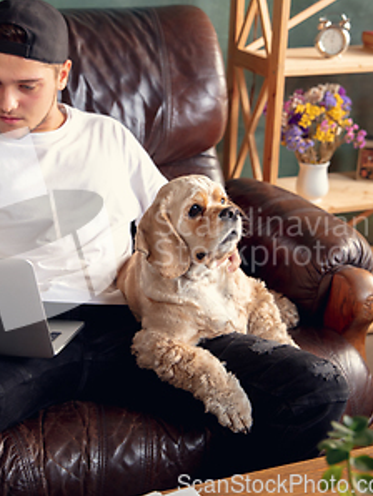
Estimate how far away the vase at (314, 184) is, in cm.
243.9
